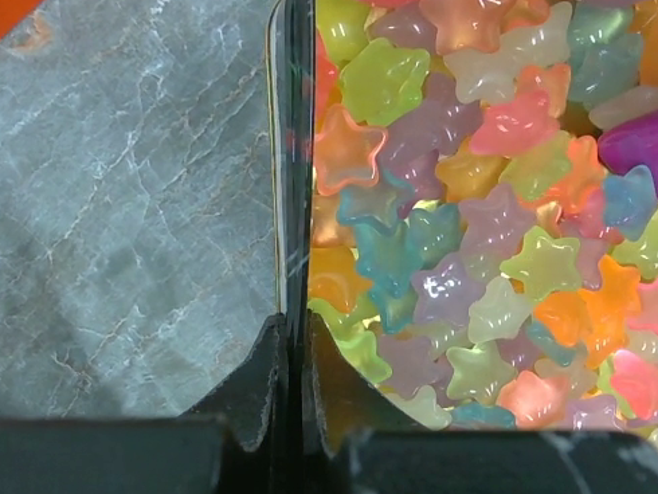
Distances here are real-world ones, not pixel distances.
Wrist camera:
[request] Measure the straight-line distance from point (x=599, y=204) to point (x=22, y=100). A rough figure will do. Write numbers in words.
[reply] Two hundred fourteen millimetres.
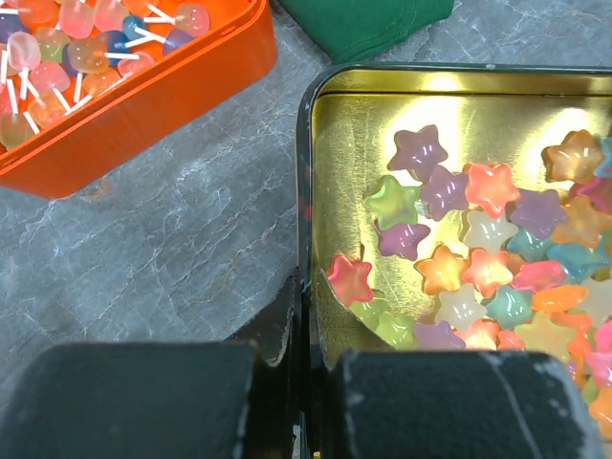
[request] Measure the straight-line distance from point (x=512, y=147) to point (x=438, y=198). A rough figure will do. Write numbers in words.
[reply] Thirty-eight millimetres.
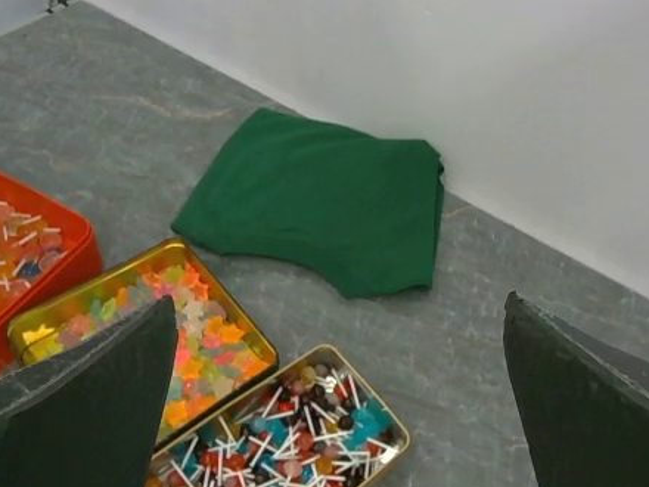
[request] Measure the straight-line distance from point (x=590, y=475) to point (x=244, y=118). A rough figure will do. Write numbers in words.
[reply] Seven hundred fourteen millimetres.
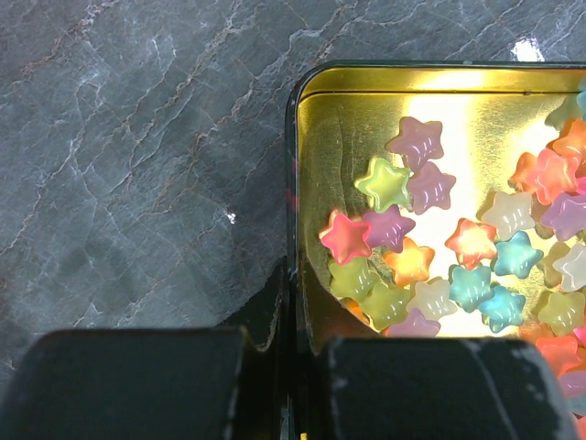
[request] Measure the straight-line distance from point (x=45, y=265) to point (x=124, y=368). A rough figure will do. Write numbers in words.
[reply] One hundred fifty-five millimetres.
